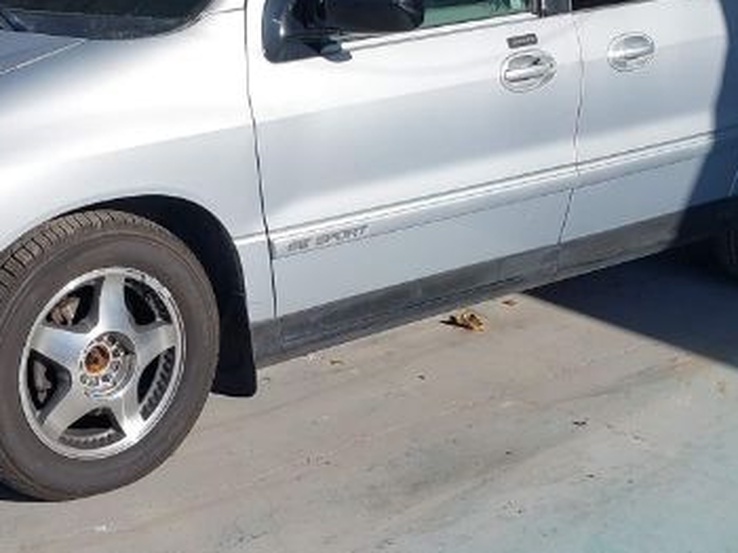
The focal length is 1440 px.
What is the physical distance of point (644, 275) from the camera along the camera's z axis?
602 cm

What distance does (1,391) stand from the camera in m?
3.40

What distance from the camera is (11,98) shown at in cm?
336

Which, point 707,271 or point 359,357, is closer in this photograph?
point 359,357

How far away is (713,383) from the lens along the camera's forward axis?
196 inches

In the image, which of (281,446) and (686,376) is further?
(686,376)

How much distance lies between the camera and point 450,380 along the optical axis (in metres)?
4.82

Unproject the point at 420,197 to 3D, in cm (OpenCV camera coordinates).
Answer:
(14, -23, 418)

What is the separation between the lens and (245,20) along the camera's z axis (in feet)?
12.3

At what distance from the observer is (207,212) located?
3.67m

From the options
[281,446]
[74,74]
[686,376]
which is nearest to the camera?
[74,74]

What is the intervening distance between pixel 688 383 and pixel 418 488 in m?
1.31

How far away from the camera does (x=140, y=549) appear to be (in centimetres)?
359

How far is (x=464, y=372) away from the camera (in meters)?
4.90

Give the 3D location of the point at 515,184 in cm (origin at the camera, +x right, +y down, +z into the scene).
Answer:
(44, -28, 446)

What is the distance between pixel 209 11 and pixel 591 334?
2215mm

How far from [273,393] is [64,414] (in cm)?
111

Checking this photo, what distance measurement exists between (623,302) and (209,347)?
7.70 ft

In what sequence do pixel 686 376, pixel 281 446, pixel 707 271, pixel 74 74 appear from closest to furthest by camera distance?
1. pixel 74 74
2. pixel 281 446
3. pixel 686 376
4. pixel 707 271

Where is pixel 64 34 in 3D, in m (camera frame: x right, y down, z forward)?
(-0.79, -0.63, 3.67)

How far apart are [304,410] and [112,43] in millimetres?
1412

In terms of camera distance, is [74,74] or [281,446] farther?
[281,446]

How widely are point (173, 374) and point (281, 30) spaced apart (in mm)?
953
